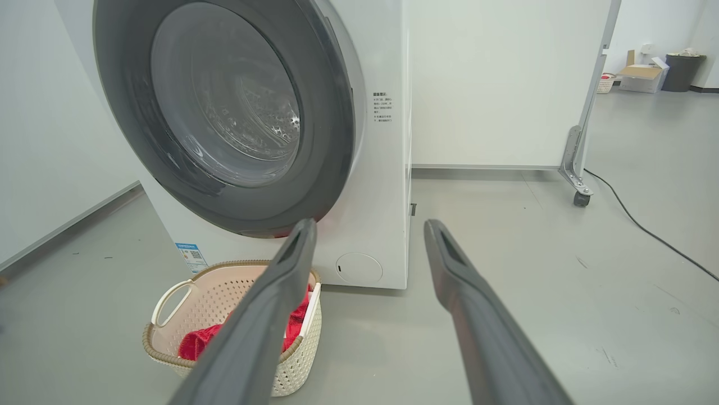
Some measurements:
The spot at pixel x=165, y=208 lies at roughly 593 mm from the camera.
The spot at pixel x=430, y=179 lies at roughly 1106 mm from the camera.
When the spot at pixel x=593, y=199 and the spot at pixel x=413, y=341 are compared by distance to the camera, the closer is the spot at pixel x=413, y=341.
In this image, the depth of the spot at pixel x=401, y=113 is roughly 406 mm.
